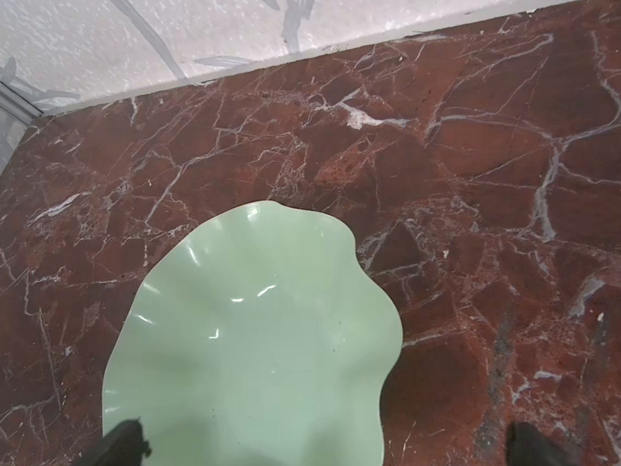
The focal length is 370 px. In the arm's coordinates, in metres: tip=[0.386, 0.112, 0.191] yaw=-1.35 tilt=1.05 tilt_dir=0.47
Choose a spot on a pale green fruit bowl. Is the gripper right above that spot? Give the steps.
Pale green fruit bowl: at (258, 344)
Where the gripper would land: (424, 448)
Offset right in the image ≈ -0.126 m
Offset up in the image ≈ 0.073 m
Image right, in the arm's axes = (cos(yaw), sin(yaw)) = (cos(-1.35), sin(-1.35)) = (0.219, -0.976)
Image up, in the arm's axes = (-sin(yaw), cos(yaw)) = (0.976, 0.219)
Move = offset right · image right + offset up · image up = -0.126 · (0.219, -0.976) + 0.073 · (0.976, 0.219) = (0.044, 0.139) m
New position = tip + move = (0.386, 0.112) + (0.044, 0.139) = (0.430, 0.251) m
Length of the move = √(0.044² + 0.139²) = 0.146 m
Lined up (within 0.02 m)? 0.146 ≥ 0.02, so no
